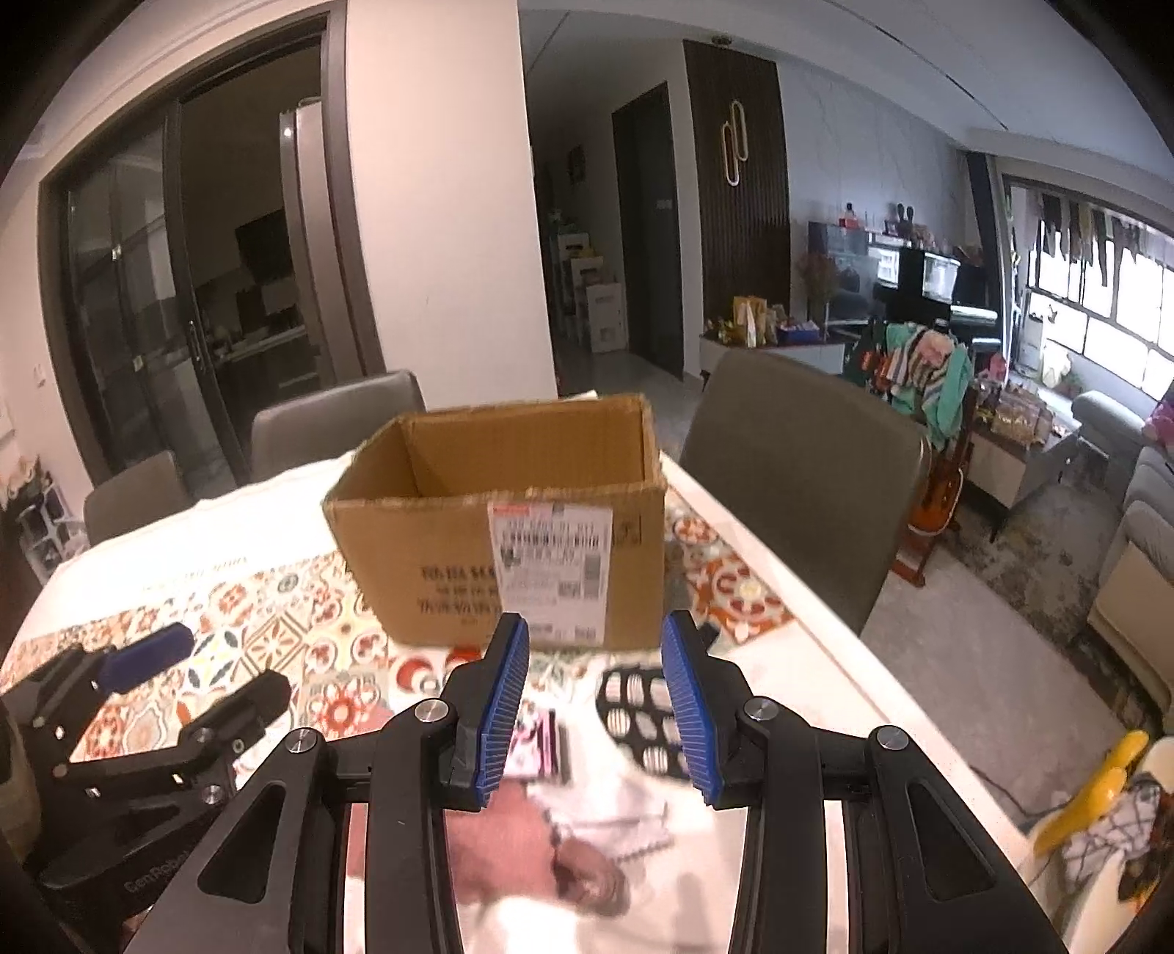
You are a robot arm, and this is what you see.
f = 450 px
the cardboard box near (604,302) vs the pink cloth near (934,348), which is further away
cardboard box
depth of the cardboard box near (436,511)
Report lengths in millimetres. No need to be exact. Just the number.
262
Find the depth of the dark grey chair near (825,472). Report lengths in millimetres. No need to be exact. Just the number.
438
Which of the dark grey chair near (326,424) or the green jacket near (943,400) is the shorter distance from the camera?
dark grey chair
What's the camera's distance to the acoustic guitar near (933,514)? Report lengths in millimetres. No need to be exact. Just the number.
1127
